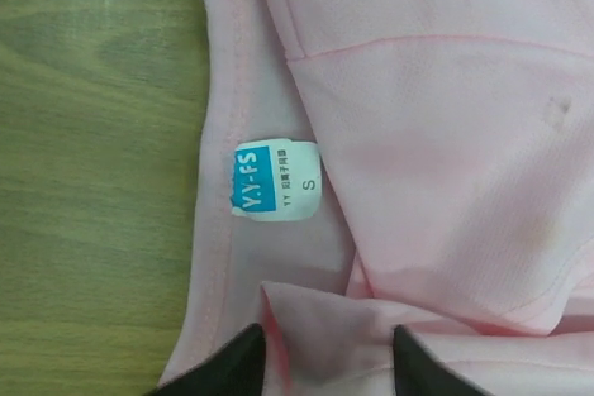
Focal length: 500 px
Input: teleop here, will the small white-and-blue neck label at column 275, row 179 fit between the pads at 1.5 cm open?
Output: No.
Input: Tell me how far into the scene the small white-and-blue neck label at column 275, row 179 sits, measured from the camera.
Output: Roughly 0.158 m.
